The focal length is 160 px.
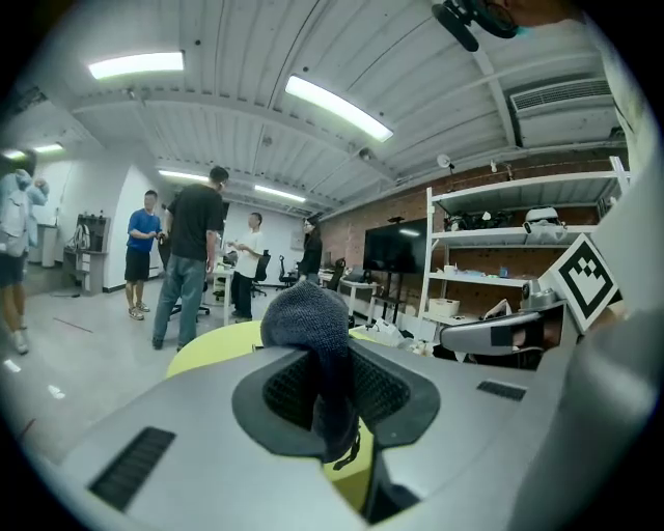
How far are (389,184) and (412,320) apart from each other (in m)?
2.741

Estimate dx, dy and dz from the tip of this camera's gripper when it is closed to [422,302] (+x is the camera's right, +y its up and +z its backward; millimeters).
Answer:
(1000, -383, -1470)

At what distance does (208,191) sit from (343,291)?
132.85 inches

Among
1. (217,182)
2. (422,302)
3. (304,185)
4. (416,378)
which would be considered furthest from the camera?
(304,185)

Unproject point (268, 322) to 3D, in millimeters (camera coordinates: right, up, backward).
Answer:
(-40, -37, -92)

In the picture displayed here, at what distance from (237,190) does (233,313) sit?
11.343ft

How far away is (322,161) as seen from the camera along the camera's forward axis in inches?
111.96

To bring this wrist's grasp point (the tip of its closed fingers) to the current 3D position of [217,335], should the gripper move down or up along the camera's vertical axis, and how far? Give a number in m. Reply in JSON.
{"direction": "down", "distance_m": 0.182}

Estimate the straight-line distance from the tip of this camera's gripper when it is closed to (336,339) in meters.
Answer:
0.023

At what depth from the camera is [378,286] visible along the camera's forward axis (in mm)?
2885

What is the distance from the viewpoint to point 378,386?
0.236 feet

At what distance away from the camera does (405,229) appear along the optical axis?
216.8 centimetres

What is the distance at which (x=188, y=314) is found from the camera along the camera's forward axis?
1.081 meters

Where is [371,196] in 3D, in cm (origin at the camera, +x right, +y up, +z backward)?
(92.5, 152.8, -340.7)

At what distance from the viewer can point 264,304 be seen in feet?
11.071

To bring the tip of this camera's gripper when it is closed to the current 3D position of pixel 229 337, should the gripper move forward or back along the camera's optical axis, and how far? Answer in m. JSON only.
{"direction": "forward", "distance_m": 0.323}

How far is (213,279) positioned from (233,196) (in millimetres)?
2736

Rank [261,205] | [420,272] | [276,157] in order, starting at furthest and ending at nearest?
[261,205], [276,157], [420,272]

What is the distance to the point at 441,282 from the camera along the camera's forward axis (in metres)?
2.000

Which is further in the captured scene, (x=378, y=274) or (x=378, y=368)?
(x=378, y=274)

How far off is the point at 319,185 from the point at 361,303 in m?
3.115

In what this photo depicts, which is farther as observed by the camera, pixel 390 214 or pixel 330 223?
pixel 330 223

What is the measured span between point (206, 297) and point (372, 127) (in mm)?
4150

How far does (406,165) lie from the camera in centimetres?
253.1

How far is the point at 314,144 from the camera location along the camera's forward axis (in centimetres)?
236.8

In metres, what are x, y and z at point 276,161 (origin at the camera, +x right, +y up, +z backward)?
(-1.154, 2.140, -2.885)
